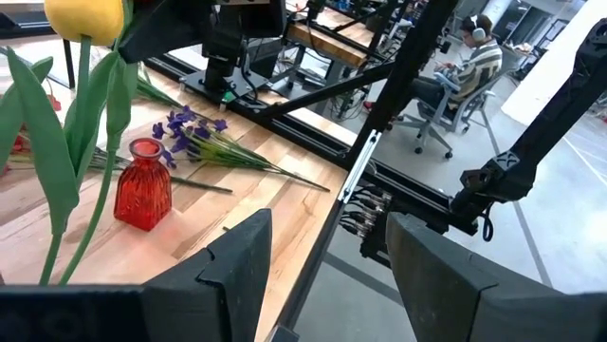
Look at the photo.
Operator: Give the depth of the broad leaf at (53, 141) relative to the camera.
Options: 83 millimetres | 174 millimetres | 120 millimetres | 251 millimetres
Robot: 174 millimetres
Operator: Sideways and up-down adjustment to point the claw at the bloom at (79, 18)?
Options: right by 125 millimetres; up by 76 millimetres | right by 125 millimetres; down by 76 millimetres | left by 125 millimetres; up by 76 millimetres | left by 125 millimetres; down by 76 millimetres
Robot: left by 125 millimetres; up by 76 millimetres
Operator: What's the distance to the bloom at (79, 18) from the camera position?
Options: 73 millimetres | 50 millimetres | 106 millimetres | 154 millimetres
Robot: 154 millimetres
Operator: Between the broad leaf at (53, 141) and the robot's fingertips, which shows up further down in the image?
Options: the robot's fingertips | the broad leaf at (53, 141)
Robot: the robot's fingertips
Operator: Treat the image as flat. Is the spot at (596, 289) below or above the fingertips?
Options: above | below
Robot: below
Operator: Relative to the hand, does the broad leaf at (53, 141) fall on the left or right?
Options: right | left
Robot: left
